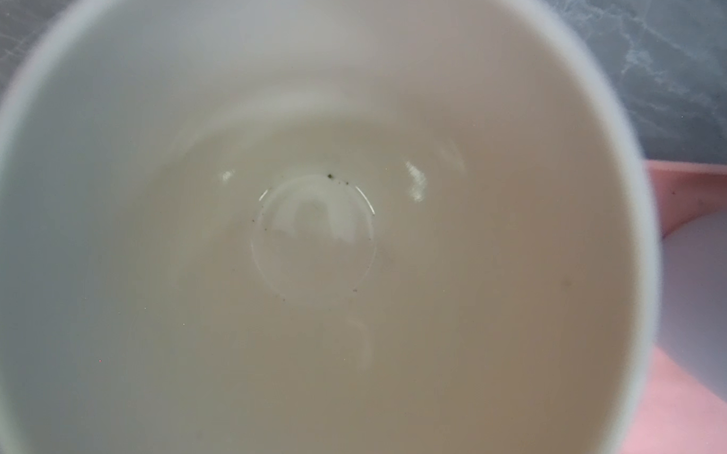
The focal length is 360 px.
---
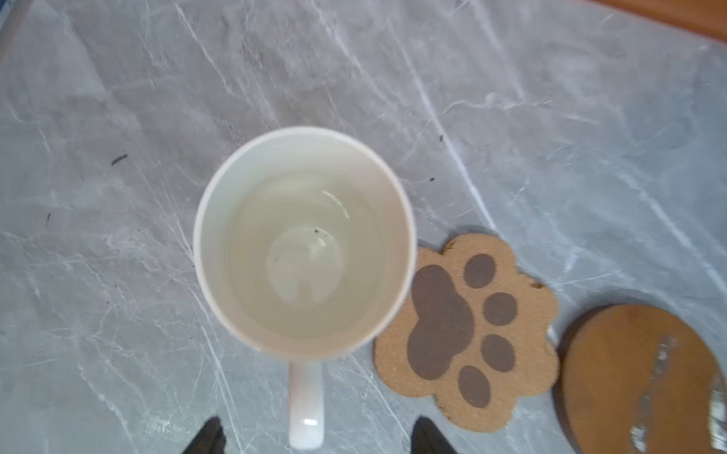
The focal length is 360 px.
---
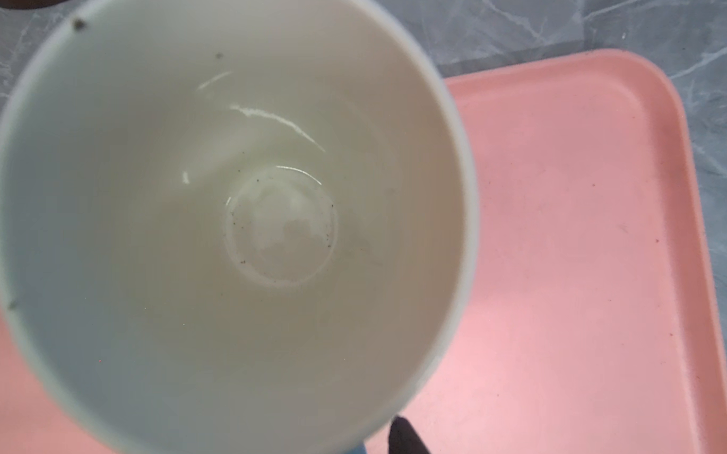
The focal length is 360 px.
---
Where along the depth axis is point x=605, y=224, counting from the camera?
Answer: Seen from the camera, point x=605, y=224 lies at a depth of 18.4 cm.
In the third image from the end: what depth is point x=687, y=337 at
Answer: Measured from the camera, point x=687, y=337 is 14.2 cm away.
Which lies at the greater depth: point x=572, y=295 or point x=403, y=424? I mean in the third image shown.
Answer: When point x=572, y=295 and point x=403, y=424 are compared by camera distance, the farther is point x=572, y=295.
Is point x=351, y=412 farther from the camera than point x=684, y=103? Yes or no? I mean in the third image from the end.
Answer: No
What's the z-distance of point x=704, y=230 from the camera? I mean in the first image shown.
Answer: In camera coordinates, point x=704, y=230 has a depth of 14.7 cm.
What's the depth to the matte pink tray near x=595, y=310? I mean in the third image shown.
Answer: Looking through the camera, the matte pink tray near x=595, y=310 is about 18.2 cm away.
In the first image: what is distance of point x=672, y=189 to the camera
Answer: The distance from the camera to point x=672, y=189 comes out to 15.9 cm.
